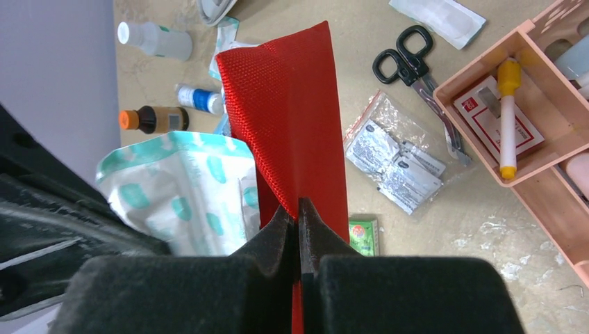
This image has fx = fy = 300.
> Does the point at (489, 226) appear deeper in the image than the point at (297, 150)? Yes or no?
Yes
> Need depth of the point at (567, 216) from the camera. Roughly is fine.
About 0.25 m
> Need depth of the point at (301, 226) from the camera. Roughly is fine.
About 0.10 m
> The point at (555, 289) and the point at (560, 14): which of them is farther from the lens?
The point at (555, 289)
> Please give distance of the point at (555, 289) from the point at (567, 216). Roughly is fine.
About 0.07 m
